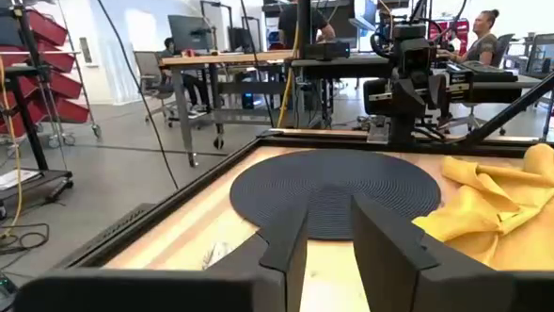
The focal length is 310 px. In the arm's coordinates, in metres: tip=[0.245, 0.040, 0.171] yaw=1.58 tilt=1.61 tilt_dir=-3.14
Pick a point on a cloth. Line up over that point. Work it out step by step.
Cloth: pixel (519, 220)
Going straight down, the gripper lands: below the picture
Offset right in the picture ≈ 0.287 m
Offset up in the picture ≈ 0.281 m
Picture right, in the arm's axes = (cos(yaw), sin(yaw)) = (cos(1.58), sin(1.58)) = (-0.009, 1.000)
Picture up, in the arm's axes = (-sin(yaw), cos(yaw)) = (-1.000, -0.009)
Move = offset right × picture right + offset up × picture up = 0.287 × (-0.009, 1.000) + 0.281 × (-1.000, -0.009) = (-0.284, 0.284) m
Goal = tip + move = (0.245, 0.040) + (-0.284, 0.284) = (-0.039, 0.324) m
Distance to move = √((-0.284)² + 0.284²) = 0.402 m
Lined up already (within 0.02 m)? 0.402 ≥ 0.02, so no
